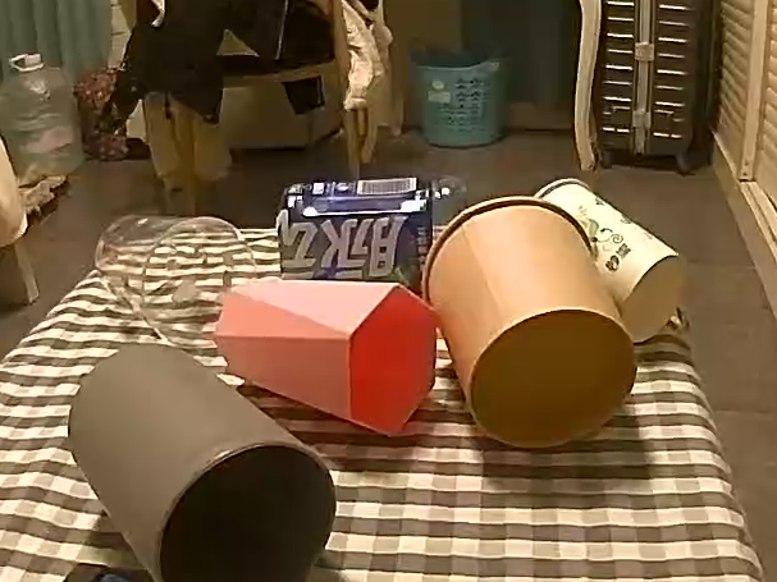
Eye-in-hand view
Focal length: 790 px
Input: The brown paper cup near column 515, row 288 — how wide is it in reality?
A. 11.5 cm
B. 7.1 cm
Output: B
Input: How much does the brown paper cup near column 515, row 288 measure along its longest side?
A. 21.1 cm
B. 11.6 cm
Output: B
Input: I need the actual distance from the grey cup near column 223, row 525 to the brown paper cup near column 515, row 288, not the on-screen one.
A. 61.2 cm
B. 38.3 cm
C. 23.9 cm
D. 15.0 cm
Output: D
